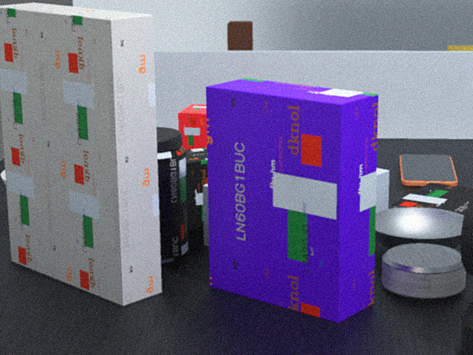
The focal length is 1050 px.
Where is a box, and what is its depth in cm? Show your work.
Location: (82, 146)
Edges: (74, 6), (84, 289)
Span in pixels = √((84 − 74)² + (289 − 6)²) = 283 px
Actual span ≈ 29.0 cm
Distance = focal length × actual span ÷ span in pixels = 1050 × 29.0 ÷ 283 = 107.6 cm
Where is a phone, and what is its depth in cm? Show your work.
Location: (426, 170)
Edges: (400, 170), (454, 170)
Span in pixels = 454 − 400 = 54 px
Actual span ≈ 7.6 cm
Distance = focal length × actual span ÷ span in pixels = 1050 × 7.6 ÷ 54 = 147.8 cm
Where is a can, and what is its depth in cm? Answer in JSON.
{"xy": [423, 272], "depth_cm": 104.5}
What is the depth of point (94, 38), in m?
1.001
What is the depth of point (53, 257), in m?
1.124
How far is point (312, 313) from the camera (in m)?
1.021
